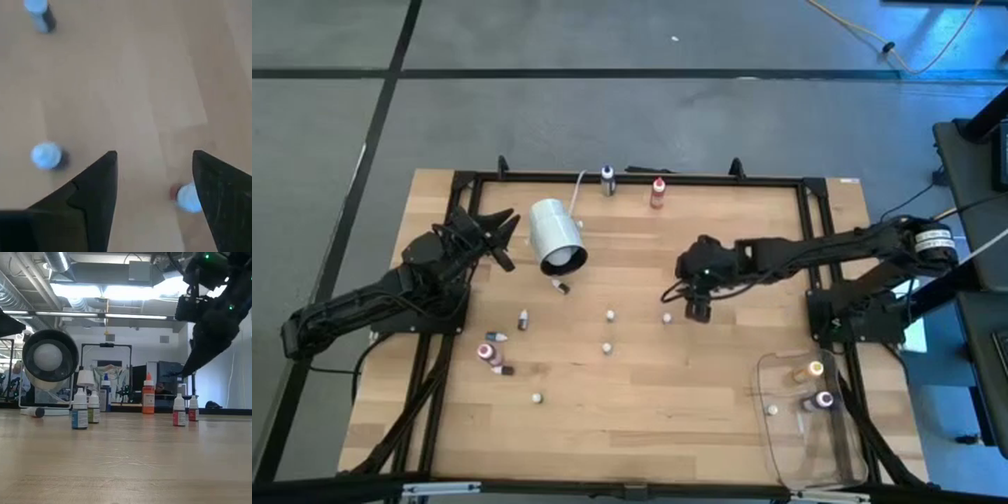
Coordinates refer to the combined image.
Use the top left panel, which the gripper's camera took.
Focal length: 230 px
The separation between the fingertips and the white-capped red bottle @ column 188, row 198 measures 6 centimetres.
